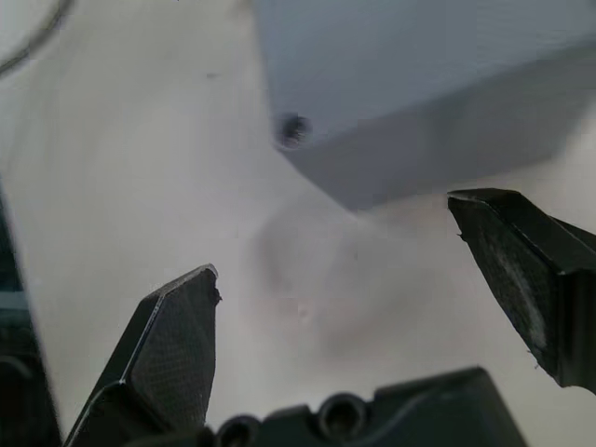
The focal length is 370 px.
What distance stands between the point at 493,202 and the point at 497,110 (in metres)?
0.020

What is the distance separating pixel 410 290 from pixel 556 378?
47mm

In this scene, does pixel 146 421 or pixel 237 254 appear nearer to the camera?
pixel 146 421

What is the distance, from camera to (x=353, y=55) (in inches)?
3.02

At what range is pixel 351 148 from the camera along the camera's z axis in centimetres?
8.4

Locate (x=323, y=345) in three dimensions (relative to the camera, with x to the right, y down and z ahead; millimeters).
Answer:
(7, 39, 113)

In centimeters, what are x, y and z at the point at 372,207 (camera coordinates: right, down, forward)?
(2.4, -0.5, 12.2)

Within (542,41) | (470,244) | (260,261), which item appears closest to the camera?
(542,41)

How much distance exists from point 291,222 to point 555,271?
0.082 meters

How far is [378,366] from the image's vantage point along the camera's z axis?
0.107 m

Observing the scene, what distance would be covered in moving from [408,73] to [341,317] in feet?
0.245

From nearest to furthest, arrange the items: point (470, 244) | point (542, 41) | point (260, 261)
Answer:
point (542, 41) < point (470, 244) < point (260, 261)

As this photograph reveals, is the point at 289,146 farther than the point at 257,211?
No

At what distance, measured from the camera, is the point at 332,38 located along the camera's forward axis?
8.0 centimetres

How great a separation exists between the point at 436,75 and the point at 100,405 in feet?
0.277

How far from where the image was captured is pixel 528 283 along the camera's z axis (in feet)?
0.228

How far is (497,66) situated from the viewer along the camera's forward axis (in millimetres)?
64

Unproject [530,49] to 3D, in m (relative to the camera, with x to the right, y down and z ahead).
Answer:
(0.039, -0.030, 0.062)

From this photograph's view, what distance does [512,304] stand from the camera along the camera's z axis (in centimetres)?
7.7

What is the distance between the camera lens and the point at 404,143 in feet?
0.279

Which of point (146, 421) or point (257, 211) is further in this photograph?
point (257, 211)

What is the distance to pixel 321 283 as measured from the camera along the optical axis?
0.120 meters
